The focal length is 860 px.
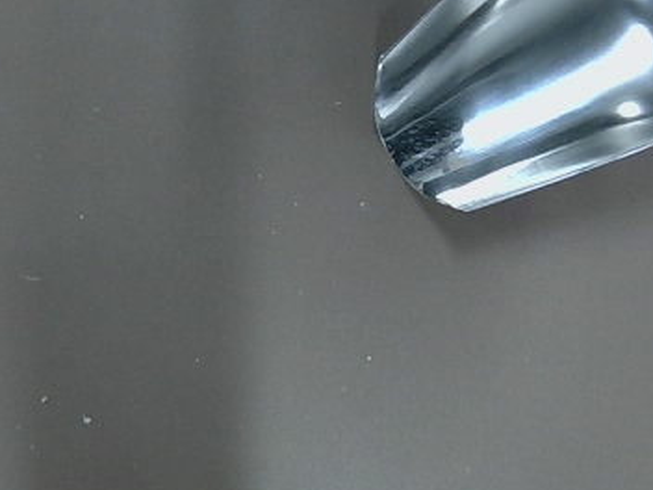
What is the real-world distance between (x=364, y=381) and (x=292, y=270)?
0.055 meters

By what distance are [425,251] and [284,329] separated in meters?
0.067

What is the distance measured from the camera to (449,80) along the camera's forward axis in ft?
1.096

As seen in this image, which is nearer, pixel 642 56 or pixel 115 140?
pixel 642 56

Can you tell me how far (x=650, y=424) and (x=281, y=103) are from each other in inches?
8.00

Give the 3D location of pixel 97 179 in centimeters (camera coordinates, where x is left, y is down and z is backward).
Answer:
(9.4, -2.7, -35.8)

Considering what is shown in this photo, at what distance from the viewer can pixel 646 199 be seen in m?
0.352

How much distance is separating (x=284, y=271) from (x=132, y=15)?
0.403 ft

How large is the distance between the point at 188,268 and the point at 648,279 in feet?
0.627

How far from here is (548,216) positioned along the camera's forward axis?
1.158ft

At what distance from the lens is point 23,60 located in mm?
359

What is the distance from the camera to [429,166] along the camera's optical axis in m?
0.343

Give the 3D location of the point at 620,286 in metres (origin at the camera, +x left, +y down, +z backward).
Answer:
(-0.122, 0.017, -0.353)

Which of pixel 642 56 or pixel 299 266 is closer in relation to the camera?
pixel 642 56

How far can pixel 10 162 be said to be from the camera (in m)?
0.359

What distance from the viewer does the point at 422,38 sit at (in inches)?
13.07

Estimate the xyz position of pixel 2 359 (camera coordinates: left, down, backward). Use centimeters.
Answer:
(13.3, 4.7, -35.9)

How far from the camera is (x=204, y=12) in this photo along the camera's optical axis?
357mm

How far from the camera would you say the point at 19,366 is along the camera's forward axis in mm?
359

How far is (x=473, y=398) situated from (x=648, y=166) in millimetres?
121

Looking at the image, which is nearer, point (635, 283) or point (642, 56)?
point (642, 56)
